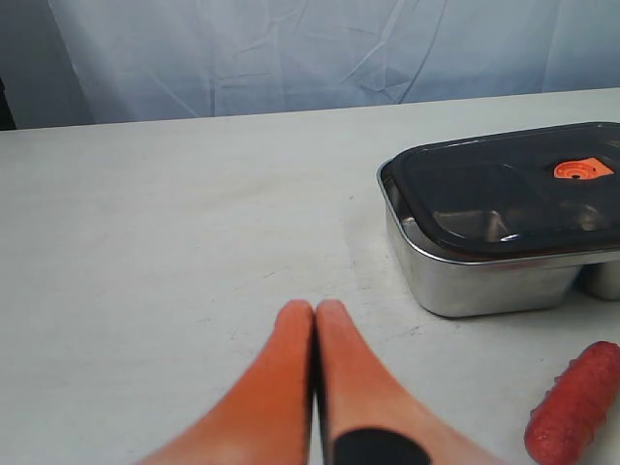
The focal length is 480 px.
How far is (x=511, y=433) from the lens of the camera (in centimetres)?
27.3

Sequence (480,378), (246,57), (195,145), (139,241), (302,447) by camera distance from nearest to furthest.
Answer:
(302,447), (480,378), (139,241), (195,145), (246,57)

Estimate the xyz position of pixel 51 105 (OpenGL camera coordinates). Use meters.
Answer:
(-0.387, 0.160, -0.726)

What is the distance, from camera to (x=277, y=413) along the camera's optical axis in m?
0.07

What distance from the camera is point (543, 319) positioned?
1.117 feet

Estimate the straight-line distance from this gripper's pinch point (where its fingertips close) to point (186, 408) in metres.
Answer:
0.21

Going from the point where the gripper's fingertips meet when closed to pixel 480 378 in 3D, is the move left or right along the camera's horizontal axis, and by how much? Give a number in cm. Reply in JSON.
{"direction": "right", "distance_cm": 10.6}

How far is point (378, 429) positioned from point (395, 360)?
26.5cm

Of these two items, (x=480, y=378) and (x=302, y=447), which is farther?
(x=480, y=378)

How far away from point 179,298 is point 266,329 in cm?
7.9

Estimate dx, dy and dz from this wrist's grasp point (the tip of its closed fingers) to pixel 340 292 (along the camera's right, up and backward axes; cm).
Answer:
(2.3, -3.1, -25.3)

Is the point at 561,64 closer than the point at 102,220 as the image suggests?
No

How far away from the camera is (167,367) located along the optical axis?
0.32 meters

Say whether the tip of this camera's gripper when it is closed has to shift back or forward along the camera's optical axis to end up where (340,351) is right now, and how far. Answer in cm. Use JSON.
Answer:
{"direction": "back", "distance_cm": 3.0}

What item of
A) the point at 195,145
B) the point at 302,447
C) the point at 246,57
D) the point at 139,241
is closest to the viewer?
the point at 302,447

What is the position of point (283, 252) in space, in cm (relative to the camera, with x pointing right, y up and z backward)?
(-2.2, -3.6, -41.6)

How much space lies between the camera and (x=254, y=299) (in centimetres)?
37.0

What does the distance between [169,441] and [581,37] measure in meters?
0.77

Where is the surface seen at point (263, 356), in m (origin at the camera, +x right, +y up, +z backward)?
(-0.008, -0.027, -0.088)

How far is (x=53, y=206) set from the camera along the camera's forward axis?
19.46 inches

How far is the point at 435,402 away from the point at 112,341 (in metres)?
0.22

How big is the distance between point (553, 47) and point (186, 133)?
558mm

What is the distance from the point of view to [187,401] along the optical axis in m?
0.30

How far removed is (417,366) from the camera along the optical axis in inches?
12.29

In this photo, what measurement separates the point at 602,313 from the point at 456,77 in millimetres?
489

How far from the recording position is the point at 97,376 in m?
0.32

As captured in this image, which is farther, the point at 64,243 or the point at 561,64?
the point at 561,64
